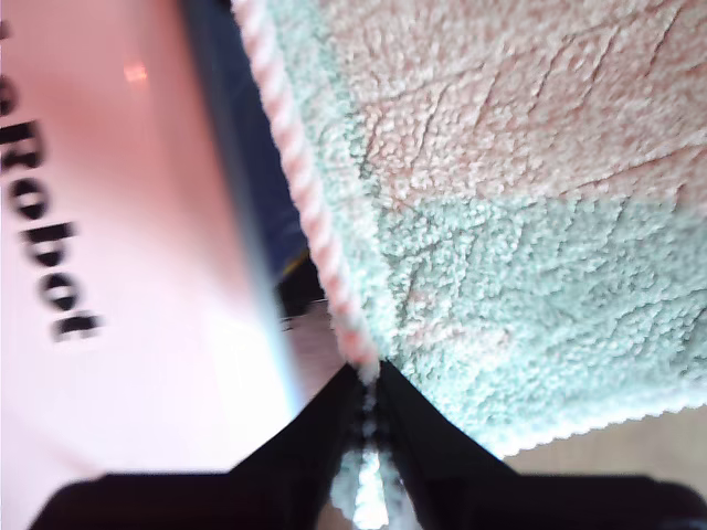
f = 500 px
how far away is the point at (62, 234) from the camera in this shot
In centimeters, please. Digits only.
17.5
Let me check the distance from the point at (83, 349) to the point at (494, 191). In centimeters, please. Digits only.
15.7
camera to the point at (168, 296) longer than camera to the point at (494, 191)? Answer yes or no.
yes
Please report the distance between the lens and the point at (587, 73). In centimeters, please. Digits only.
14.3
farther from camera: the point at (479, 117) or the point at (83, 349)?
point at (83, 349)
